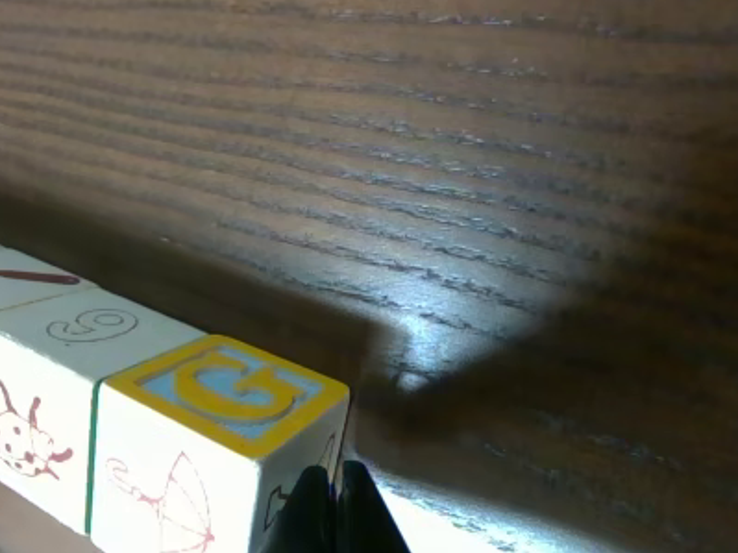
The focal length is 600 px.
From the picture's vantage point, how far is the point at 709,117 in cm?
7.6

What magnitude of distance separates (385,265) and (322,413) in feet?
0.083

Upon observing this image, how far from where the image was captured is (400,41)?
89 mm

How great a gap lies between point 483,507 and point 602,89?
65mm

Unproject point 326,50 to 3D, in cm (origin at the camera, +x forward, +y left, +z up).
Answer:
(9.4, 0.7, 3.5)

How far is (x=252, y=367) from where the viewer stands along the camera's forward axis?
101 mm

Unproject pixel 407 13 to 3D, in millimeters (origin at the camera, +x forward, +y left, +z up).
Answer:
(88, -5, 38)

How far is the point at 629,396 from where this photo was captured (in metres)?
0.085

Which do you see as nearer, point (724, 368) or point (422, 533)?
point (724, 368)

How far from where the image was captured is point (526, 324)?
89mm

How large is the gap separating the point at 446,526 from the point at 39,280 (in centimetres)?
9.3

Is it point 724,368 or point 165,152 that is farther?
point 165,152

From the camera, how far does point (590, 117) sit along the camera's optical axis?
3.20 inches

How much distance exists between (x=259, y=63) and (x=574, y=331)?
65 mm

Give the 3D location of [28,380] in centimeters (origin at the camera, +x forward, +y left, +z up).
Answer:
(9.2, 5.5, -1.7)

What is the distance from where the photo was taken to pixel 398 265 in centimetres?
9.7

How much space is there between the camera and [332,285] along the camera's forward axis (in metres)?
0.102

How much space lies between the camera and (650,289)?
8.2 cm

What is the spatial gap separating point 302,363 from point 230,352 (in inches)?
0.51

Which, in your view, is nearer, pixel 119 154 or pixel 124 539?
pixel 124 539

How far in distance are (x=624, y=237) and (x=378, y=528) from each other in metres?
0.049
